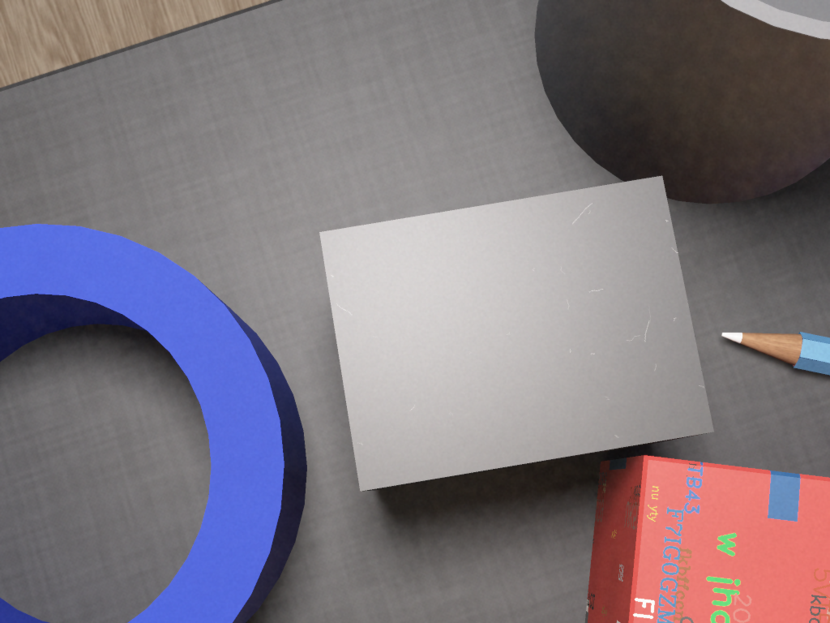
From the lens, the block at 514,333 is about 24 centimetres away.
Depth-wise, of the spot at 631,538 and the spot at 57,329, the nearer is the spot at 631,538.
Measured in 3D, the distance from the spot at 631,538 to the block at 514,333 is 5 centimetres.
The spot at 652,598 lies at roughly 23 centimetres from the camera.
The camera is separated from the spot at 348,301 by 24 centimetres.
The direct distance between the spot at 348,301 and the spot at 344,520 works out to 8 centimetres.
